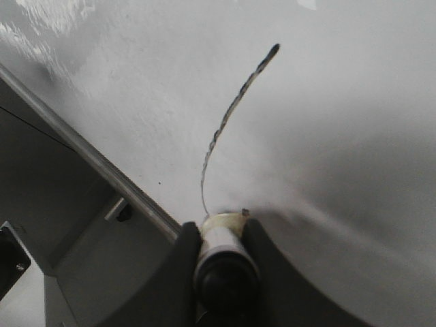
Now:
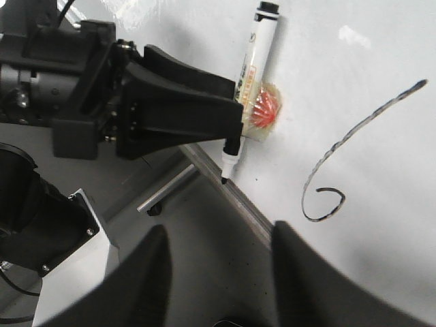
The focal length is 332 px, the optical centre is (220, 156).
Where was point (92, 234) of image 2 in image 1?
[23, 268]
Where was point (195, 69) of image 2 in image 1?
moved
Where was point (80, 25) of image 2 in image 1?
moved
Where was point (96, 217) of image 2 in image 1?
[26, 249]
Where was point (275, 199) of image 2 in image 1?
[180, 202]
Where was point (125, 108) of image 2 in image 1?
moved
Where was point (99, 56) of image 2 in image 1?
moved
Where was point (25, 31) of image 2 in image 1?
moved
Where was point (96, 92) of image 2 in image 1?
moved
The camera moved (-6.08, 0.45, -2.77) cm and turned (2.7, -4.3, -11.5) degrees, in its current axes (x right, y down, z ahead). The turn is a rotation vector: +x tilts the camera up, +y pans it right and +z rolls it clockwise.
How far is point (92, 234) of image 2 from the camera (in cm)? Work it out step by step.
In image 1: (23, 268)
Lens distortion: small
Without the rotation = (23, 268) rotated by (-2.7, 4.3, 11.5) degrees = (34, 242)
Parallax in x = 34 − 92 = -58 px
Pixels from centre = 34 − 220 = -186 px
Depth = (focal length × move right − pixels from centre × move ahead) ÷ parallax = (332 × (-6.08) − (-186) × (-2.77)) ÷ (-58) = (-2018.56 − 515.22) ÷ (-58) = -2533.78 ÷ (-58) = 43.7 cm
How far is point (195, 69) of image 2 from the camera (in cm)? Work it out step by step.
In image 1: it moved, so can't triangulate
Depth ≈ 20.7 cm
